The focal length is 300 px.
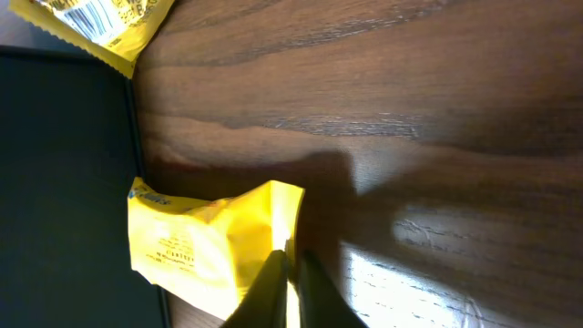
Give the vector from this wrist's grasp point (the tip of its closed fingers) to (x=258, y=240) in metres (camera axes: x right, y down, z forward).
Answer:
(-0.010, -0.009, 0.004)

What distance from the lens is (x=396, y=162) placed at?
86 mm

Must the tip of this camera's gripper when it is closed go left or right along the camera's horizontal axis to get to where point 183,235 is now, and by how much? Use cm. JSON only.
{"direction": "left", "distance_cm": 4.0}

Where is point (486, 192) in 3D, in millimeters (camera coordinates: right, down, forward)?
(50, 8, 74)

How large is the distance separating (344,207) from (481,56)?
57 mm

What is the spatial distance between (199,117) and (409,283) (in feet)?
0.359

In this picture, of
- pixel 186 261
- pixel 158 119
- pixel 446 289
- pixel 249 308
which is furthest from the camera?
pixel 158 119

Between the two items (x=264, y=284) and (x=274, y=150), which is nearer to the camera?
(x=264, y=284)

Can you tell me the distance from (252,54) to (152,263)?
0.101 meters

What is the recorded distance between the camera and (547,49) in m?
0.063

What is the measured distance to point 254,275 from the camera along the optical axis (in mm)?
99

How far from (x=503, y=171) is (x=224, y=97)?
0.101m

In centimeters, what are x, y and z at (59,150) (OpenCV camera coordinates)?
(-11.1, -0.6, 14.1)

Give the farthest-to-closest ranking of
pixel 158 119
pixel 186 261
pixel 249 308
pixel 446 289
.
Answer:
pixel 158 119 > pixel 186 261 > pixel 446 289 > pixel 249 308

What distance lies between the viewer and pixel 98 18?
0.124 meters

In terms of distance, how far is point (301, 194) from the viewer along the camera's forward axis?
0.090 m

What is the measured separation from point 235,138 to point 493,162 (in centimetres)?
9.2

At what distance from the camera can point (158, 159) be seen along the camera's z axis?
168 mm

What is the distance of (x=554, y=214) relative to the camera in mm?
67

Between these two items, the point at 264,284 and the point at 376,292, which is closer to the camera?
the point at 264,284

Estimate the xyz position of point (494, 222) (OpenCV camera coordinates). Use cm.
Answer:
(5.2, 1.5, 7.4)

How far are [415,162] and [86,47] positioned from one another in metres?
0.151

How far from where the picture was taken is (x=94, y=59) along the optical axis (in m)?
0.154

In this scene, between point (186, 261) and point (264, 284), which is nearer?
point (264, 284)

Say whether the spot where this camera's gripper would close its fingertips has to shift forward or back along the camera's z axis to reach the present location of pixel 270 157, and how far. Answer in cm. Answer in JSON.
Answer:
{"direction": "forward", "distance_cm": 2.1}

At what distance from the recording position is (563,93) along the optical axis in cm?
6.2

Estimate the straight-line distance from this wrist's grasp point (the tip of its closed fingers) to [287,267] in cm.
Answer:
0.9
